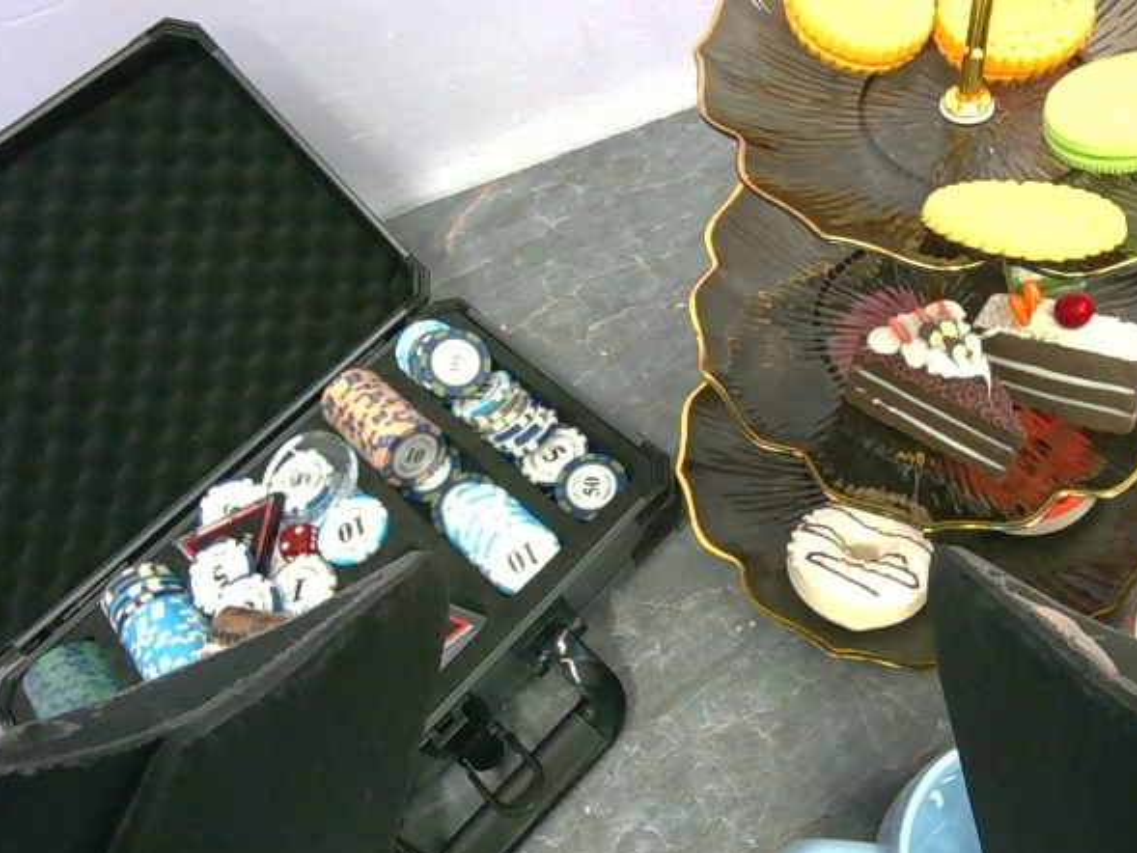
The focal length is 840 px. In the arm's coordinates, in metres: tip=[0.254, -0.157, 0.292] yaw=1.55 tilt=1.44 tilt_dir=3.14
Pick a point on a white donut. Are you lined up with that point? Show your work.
White donut: pixel (854, 558)
Spot straight below the gripper: (800, 821)
Offset right in the picture ≈ 0.037 m
Offset up in the picture ≈ 0.105 m
Picture right, in the arm's axes = (cos(yaw), sin(yaw)) = (cos(1.55), sin(1.55)) = (0.021, 1.000)
Picture up, in the arm's axes = (-sin(yaw), cos(yaw)) = (-1.000, 0.021)
Move = offset right · picture right + offset up · picture up = 0.037 · (0.021, 1.000) + 0.105 · (-1.000, 0.021) = (-0.104, 0.039) m
Target = tip + move = (0.254, -0.157) + (-0.104, 0.039) = (0.150, -0.118) m
Length of the move = √((-0.104)² + 0.039²) = 0.111 m
Lined up (within 0.02 m)? 0.111 ≥ 0.02, so no
